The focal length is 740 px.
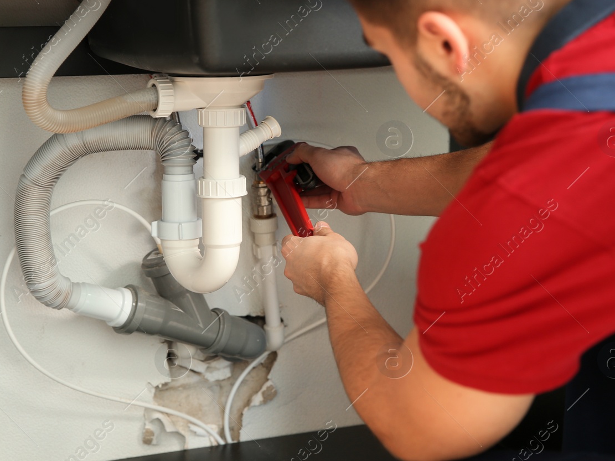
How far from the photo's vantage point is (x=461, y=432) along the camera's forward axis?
0.59 metres

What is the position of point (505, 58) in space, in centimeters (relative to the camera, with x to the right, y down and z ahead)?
(15, -13, 58)

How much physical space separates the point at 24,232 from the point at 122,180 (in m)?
0.17

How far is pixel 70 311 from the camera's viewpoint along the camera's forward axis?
3.37 ft

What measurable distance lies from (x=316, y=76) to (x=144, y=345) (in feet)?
1.55

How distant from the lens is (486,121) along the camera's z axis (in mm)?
634

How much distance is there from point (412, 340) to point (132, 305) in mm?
489

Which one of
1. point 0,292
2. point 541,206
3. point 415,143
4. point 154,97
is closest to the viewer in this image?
point 541,206

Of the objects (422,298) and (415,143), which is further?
(415,143)

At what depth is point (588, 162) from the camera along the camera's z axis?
0.48 metres

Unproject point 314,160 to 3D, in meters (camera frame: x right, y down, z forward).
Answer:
(0.01, -0.09, 0.98)

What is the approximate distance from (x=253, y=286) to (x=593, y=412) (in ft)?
1.73

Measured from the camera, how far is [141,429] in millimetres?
1115

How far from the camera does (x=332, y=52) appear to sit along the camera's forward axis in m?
0.73

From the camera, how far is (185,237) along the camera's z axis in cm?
91

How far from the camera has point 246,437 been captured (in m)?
1.18

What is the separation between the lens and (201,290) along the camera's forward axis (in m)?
0.92

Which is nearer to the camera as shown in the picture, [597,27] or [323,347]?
[597,27]

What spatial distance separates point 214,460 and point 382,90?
2.05 ft

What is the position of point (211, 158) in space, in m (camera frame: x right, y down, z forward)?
(-0.11, -0.08, 0.85)

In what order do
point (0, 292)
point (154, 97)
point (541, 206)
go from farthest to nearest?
point (0, 292)
point (154, 97)
point (541, 206)

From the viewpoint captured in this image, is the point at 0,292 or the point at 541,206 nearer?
the point at 541,206

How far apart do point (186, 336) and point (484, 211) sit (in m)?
0.61
